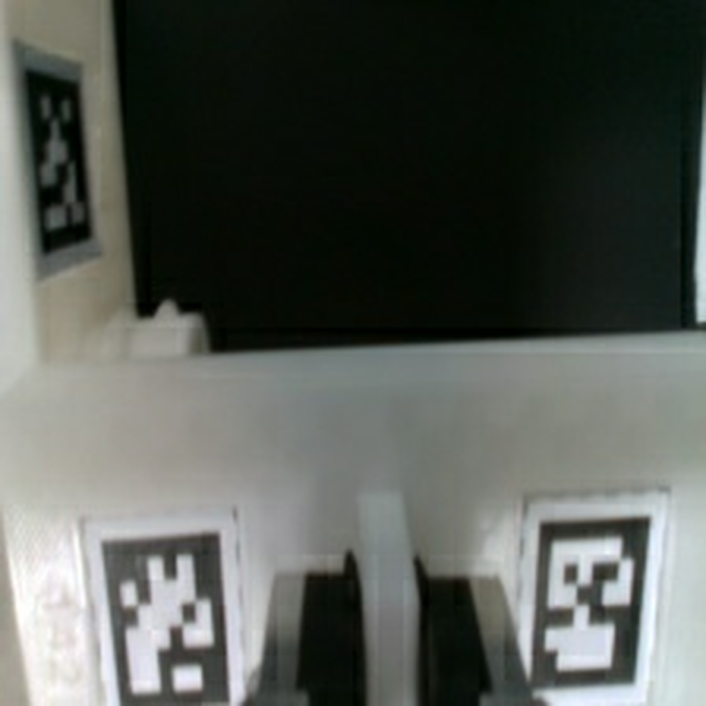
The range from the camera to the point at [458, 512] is 0.082 m.
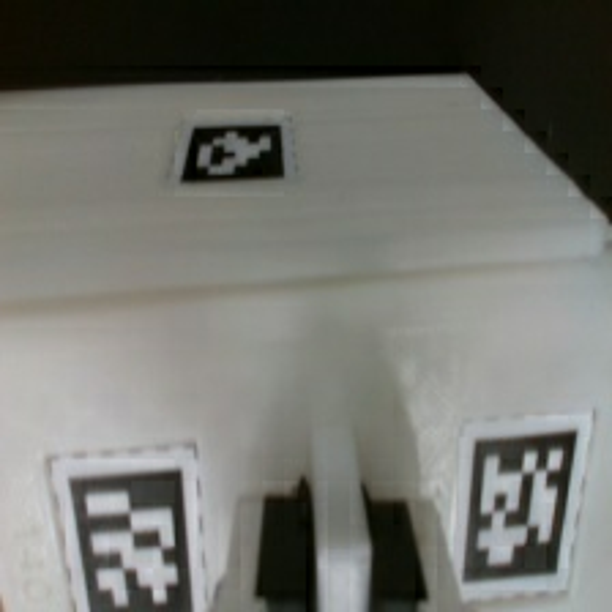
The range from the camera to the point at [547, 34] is 0.122 m.
